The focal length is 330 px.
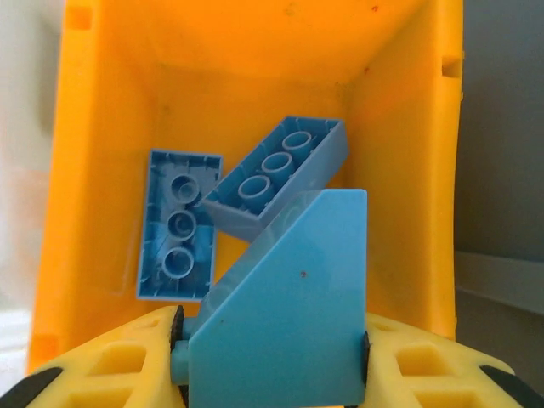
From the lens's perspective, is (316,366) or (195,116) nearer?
(316,366)

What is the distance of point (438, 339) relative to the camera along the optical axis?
0.231ft

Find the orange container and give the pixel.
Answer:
[102,171]

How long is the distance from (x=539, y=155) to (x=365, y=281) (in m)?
0.07

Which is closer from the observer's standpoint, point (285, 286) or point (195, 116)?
point (285, 286)

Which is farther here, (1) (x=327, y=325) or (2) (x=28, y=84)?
(2) (x=28, y=84)

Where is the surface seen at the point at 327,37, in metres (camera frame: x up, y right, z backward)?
(0.068, 0.025, -0.135)

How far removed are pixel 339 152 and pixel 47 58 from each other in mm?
148

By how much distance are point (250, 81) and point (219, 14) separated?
0.159 feet

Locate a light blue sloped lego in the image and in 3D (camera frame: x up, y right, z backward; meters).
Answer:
[289, 297], at (-0.019, 0.004, -0.067)

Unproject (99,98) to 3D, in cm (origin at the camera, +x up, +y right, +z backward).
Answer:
(3.0, -4.8, -9.4)

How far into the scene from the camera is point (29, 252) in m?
0.15

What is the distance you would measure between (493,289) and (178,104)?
0.15 metres

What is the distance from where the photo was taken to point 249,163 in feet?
0.48

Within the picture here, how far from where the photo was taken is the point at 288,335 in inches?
2.62

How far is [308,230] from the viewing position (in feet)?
0.23

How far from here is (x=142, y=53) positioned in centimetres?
12.8

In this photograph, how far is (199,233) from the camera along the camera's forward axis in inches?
5.75

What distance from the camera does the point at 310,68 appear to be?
16.2 cm
